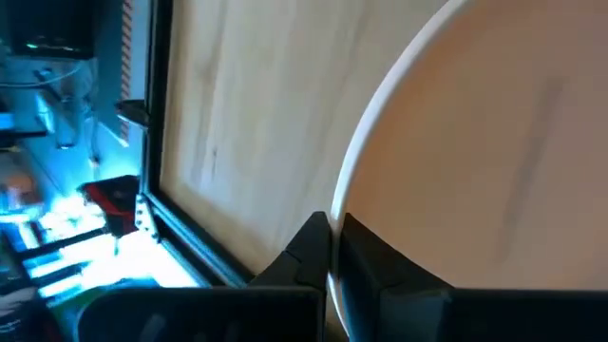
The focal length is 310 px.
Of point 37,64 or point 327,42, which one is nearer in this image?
point 327,42

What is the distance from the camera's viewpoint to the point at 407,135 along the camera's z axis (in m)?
0.11

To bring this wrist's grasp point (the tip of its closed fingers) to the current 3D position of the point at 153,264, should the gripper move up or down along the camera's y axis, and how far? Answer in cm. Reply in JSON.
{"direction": "down", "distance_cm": 13.6}

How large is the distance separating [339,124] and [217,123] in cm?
16.7

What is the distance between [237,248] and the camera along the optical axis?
0.39 meters

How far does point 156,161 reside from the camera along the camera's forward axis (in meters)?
0.45

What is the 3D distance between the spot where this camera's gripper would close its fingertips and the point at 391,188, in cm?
2.7

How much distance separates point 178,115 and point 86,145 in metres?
3.13

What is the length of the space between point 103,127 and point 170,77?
2.72m

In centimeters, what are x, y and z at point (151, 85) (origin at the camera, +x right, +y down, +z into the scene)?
(-20.1, -11.5, 39.8)

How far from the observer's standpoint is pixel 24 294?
1.87m

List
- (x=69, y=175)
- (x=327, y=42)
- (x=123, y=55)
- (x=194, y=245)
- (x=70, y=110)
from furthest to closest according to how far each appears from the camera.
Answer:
(x=69, y=175) > (x=70, y=110) > (x=123, y=55) > (x=194, y=245) > (x=327, y=42)

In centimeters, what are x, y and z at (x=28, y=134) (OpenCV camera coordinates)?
(-312.4, -44.1, 343.1)

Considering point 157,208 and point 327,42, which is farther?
point 157,208

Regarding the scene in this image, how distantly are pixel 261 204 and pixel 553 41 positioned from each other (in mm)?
286

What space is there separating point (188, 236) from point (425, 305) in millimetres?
424

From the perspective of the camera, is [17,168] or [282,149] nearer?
[282,149]

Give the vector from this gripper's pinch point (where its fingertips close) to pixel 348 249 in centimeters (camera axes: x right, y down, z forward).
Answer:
(0.1, 0.1, -2.9)

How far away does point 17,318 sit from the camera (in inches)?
69.99

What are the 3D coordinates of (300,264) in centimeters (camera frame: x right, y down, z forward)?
(-0.1, 2.0, 6.8)

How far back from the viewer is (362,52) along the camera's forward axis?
0.24 metres

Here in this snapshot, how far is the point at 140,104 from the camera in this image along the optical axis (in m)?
0.44

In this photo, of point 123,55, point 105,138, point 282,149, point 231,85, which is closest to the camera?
point 282,149

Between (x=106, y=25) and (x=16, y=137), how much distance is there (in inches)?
83.14

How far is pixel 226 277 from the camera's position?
1.280 ft

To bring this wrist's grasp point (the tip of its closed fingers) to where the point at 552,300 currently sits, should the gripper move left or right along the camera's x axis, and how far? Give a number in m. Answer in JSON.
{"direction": "right", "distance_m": 0.019}

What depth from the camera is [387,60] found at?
9.04 inches
